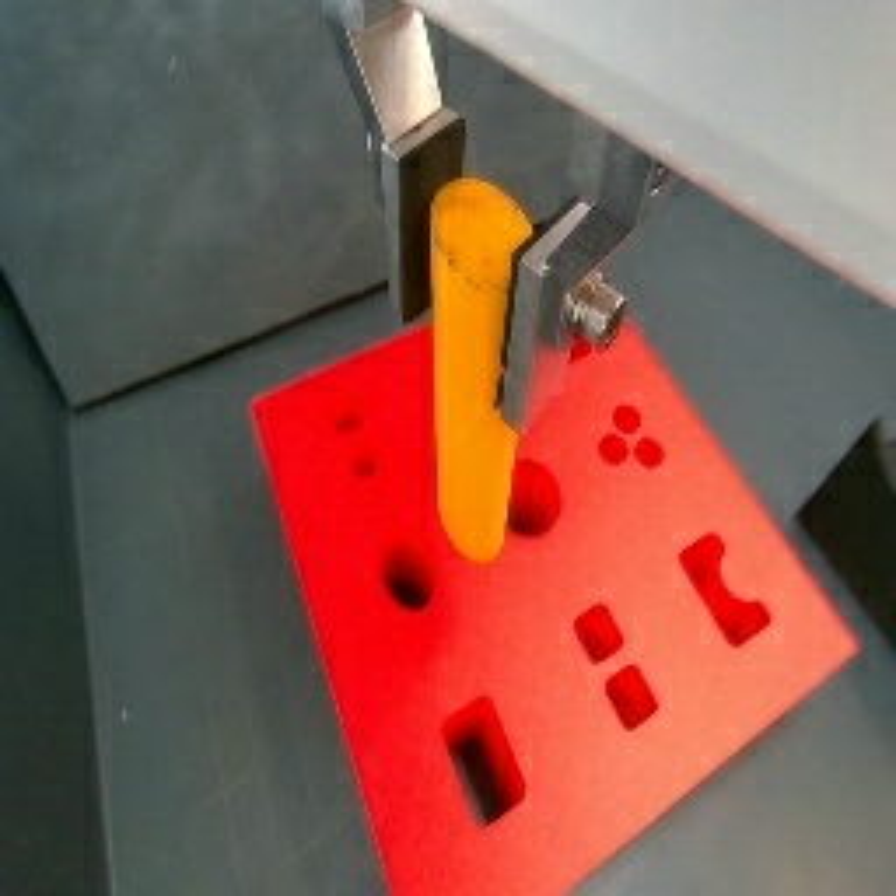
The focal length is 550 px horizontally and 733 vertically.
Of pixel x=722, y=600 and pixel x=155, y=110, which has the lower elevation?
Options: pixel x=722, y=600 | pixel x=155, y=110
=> pixel x=722, y=600
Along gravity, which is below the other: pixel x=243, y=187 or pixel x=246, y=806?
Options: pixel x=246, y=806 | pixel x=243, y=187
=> pixel x=246, y=806
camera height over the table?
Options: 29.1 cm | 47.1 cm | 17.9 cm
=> 29.1 cm
